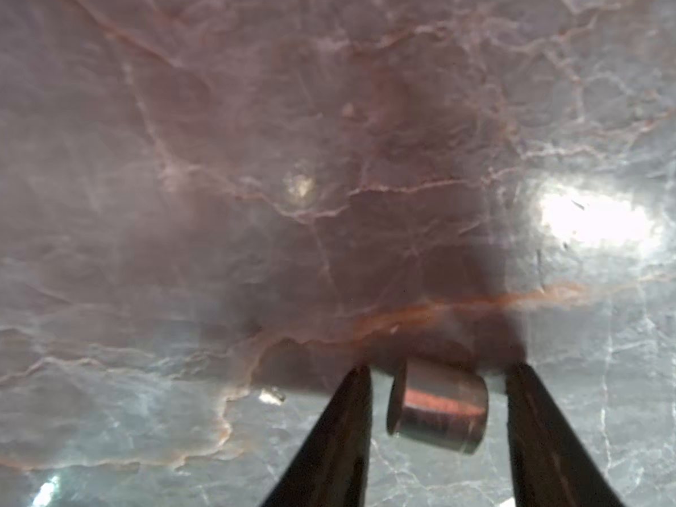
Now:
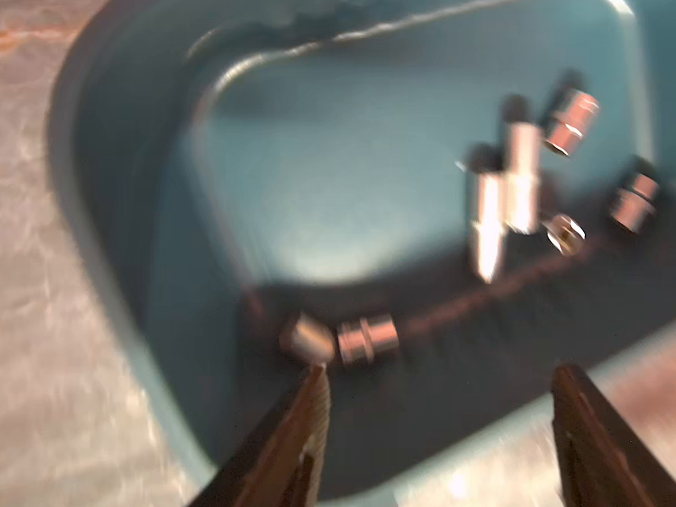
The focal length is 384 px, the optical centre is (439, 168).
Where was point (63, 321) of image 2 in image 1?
out of view
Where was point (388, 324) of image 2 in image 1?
out of view
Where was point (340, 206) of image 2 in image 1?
out of view
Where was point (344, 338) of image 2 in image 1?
out of view
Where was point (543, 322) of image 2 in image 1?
out of view
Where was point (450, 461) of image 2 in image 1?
out of view
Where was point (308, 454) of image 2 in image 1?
on the gripper
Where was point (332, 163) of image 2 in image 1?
out of view
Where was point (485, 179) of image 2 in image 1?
out of view
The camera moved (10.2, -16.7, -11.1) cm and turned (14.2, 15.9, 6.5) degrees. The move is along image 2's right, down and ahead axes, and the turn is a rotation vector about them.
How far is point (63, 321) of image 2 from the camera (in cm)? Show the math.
Match in image 1: out of view, so can't triangulate
Depth ~ 15.0 cm
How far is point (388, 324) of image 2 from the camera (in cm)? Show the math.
Match in image 1: out of view, so can't triangulate
Depth ~ 17.6 cm
